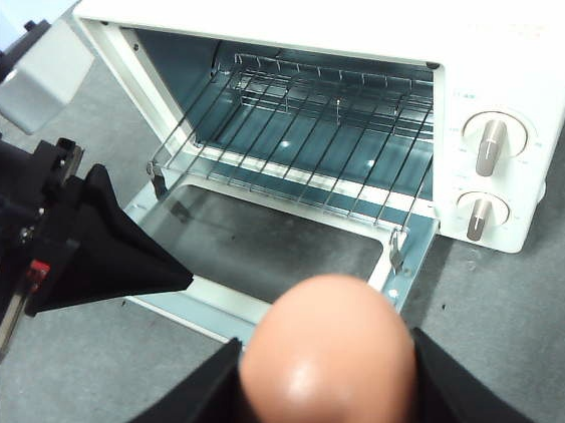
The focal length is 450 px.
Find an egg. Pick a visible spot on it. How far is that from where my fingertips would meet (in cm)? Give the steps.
Where the fingertips would meet: pixel (326, 347), depth: about 12.3 cm
Egg: pixel (327, 401), depth: about 9.2 cm
Forward = object depth - fingertip depth = 9.2 - 12.3 = -3.1 cm
Right of the fingertips: about 0.0 cm
Down from the fingertips: about 0.3 cm
Total distance = sqrt(forward^2 + right^2 + down^2) = sqrt((-3.1)^2 + 0.0^2 + 0.3^2) = 3.1 cm
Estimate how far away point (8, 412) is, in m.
0.40
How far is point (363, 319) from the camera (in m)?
0.10
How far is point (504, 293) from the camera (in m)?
0.38
